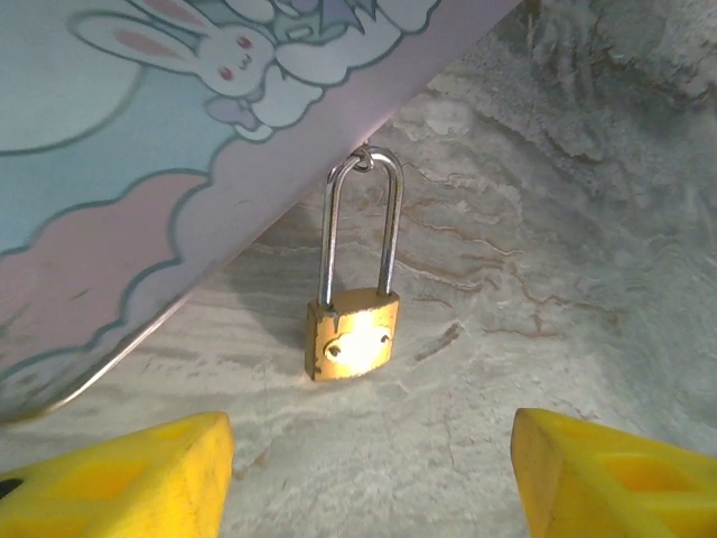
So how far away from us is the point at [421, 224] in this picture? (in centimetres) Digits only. 17.2
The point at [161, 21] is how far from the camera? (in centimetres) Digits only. 6.7
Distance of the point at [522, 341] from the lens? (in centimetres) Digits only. 19.0
